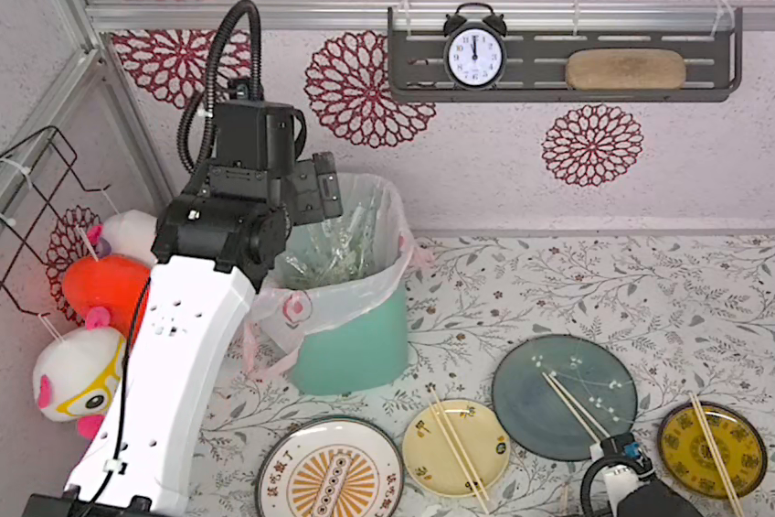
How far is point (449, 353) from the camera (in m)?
1.074
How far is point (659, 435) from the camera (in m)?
0.972
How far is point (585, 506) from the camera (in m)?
0.649
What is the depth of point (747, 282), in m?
1.177
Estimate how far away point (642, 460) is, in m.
0.708
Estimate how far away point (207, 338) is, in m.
0.478
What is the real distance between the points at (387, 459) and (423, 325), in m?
0.253
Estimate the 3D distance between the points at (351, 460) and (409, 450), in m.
0.083
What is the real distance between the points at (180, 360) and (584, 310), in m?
0.766
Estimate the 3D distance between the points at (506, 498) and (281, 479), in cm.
31.0
